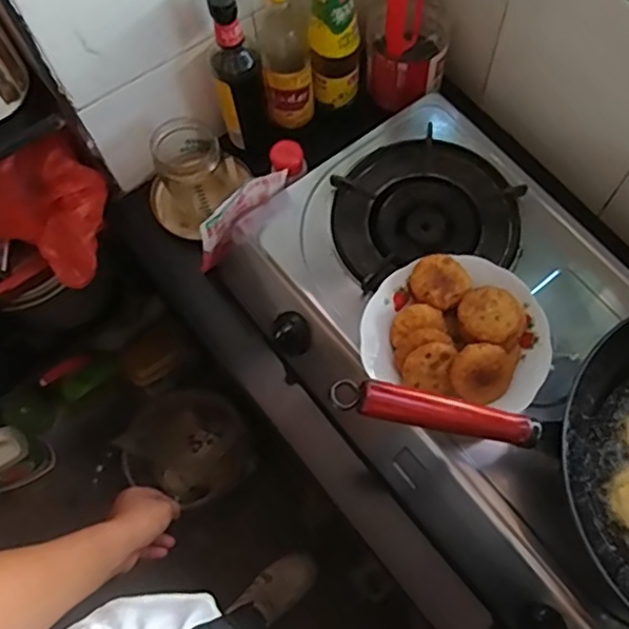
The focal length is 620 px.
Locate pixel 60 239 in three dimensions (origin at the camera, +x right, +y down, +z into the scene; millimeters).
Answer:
(-315, -92, 825)

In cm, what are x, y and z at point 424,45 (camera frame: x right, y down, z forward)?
(14.3, -34.4, 80.2)

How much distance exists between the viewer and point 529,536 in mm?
722

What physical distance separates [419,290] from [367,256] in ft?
0.332

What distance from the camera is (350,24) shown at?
0.773m

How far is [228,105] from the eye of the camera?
2.689ft

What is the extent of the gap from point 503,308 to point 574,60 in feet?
1.239

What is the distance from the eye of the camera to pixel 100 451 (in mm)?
1380

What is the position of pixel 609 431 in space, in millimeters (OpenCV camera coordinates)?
(300, 119, 595)

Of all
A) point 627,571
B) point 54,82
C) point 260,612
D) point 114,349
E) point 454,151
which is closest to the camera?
point 627,571

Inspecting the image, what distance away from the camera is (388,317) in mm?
666

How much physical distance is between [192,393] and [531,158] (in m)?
0.801

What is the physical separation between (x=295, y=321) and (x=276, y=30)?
14.08 inches

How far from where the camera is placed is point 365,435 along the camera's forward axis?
90.2 cm

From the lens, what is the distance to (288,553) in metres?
1.302

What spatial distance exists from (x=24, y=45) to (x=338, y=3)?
34.1 centimetres

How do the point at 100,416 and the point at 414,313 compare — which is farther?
the point at 100,416

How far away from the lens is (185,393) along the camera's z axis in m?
1.300

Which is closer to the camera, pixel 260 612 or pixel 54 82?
pixel 54 82

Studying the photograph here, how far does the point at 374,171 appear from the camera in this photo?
778 mm

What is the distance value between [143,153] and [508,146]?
0.512 metres

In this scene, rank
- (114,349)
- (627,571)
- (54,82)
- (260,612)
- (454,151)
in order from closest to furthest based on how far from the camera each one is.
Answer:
(627,571) → (54,82) → (454,151) → (260,612) → (114,349)

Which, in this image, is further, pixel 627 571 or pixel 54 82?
pixel 54 82
